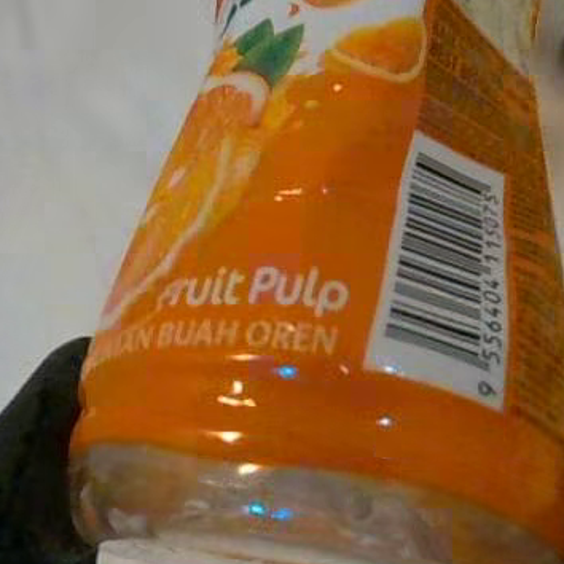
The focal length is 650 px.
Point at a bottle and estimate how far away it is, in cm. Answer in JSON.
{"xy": [332, 408], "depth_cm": 5.7}
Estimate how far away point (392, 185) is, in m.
0.067
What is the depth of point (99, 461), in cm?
6.7
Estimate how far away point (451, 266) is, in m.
0.064
